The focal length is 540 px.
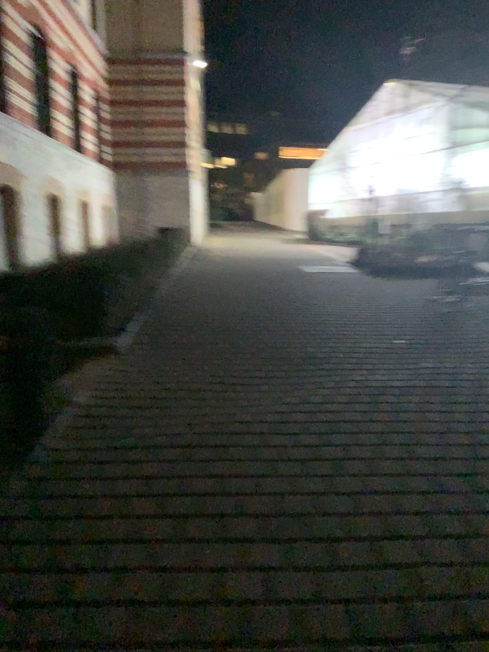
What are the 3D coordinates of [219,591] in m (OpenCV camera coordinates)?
(-0.10, 1.06, 2.12)

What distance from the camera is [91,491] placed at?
2850 millimetres

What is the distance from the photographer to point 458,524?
260cm

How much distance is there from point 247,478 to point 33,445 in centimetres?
138

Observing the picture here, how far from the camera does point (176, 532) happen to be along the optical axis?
2496 millimetres

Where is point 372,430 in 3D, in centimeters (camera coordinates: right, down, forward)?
(87, 76, 369)

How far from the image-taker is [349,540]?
246cm

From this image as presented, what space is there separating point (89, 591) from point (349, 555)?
3.56 feet

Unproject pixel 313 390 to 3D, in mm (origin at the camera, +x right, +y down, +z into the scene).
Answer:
(586, 594, 4551)

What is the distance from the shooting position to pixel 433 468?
3146 mm

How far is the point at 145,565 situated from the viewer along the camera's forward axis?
2.26 metres

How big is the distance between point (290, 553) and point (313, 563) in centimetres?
11

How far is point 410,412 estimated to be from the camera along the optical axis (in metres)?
4.03

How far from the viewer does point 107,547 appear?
7.79ft

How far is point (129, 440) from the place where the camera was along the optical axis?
3.52m

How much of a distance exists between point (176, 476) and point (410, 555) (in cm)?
130
